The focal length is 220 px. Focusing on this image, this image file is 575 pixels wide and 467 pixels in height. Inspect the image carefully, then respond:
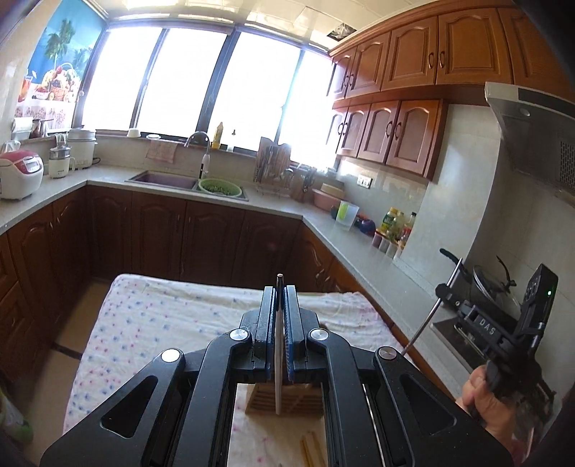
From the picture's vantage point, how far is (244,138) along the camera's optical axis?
180.5cm

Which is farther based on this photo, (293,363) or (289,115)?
(289,115)

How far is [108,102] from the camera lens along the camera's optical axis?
1304 mm

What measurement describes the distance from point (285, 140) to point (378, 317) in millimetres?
1724

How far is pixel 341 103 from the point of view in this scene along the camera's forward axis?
1.496 metres

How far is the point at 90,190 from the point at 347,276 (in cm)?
151.4

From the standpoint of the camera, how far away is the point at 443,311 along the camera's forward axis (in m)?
0.646

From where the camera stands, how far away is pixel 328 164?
6.711 ft

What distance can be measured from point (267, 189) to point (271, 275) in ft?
2.159

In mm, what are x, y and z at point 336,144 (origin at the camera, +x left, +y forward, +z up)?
(-476, 1610, 723)

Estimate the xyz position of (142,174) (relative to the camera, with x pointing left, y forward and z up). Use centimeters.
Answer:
(94.7, 132.3, 43.2)

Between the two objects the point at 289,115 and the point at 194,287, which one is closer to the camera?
the point at 194,287

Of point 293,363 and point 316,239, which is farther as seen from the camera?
point 316,239

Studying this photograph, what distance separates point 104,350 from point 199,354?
40.8 centimetres

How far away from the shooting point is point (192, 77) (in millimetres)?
1474

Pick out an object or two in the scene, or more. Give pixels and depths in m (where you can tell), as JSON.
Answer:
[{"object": "flowered tablecloth", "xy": [144, 317], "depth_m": 0.408}, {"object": "slim metal utensil", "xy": [277, 359]}, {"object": "pan", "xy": [492, 286]}, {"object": "sink", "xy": [161, 179]}, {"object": "slatted wooden utensil holder", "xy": [266, 398], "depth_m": 0.261}]

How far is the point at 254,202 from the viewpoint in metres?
1.388

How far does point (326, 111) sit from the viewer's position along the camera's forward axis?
5.914 feet
